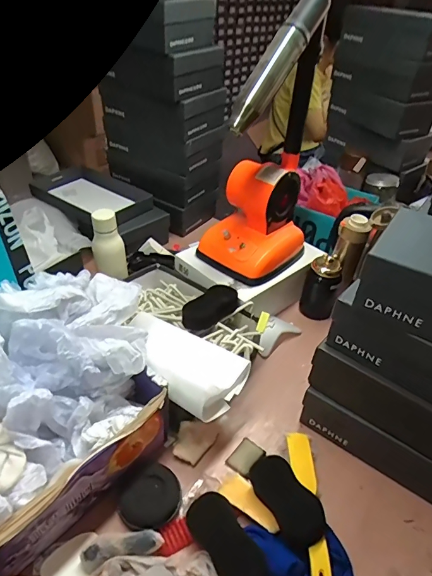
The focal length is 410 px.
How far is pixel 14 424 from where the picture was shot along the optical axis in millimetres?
508

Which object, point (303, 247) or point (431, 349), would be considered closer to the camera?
point (431, 349)

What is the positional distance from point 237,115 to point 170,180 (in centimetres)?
46.4

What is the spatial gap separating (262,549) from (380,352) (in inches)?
12.37

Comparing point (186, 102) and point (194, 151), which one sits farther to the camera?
point (194, 151)

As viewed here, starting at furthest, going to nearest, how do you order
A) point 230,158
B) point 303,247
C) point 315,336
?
1. point 230,158
2. point 303,247
3. point 315,336

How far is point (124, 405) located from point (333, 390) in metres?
0.334

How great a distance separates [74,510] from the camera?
550mm

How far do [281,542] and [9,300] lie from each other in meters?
0.506

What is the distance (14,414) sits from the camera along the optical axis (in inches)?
19.87

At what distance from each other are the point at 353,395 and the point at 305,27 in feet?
1.938

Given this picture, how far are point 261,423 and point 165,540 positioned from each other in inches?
9.79

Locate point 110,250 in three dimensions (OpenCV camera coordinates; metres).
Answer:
(-0.219, -0.078, 0.853)

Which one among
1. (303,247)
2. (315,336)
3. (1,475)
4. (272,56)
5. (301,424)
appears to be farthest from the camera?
(303,247)

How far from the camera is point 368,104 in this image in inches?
45.15

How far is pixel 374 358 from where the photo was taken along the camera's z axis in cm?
59.0

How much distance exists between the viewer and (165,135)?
1028 mm

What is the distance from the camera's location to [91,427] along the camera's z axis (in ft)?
1.836

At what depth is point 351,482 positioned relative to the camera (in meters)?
0.643

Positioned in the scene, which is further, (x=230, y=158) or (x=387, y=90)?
(x=230, y=158)

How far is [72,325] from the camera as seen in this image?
607mm

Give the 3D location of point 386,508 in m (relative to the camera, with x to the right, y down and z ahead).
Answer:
(0.265, 0.342, 0.621)

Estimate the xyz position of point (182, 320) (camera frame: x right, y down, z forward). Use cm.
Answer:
(-6.4, 6.3, 78.4)
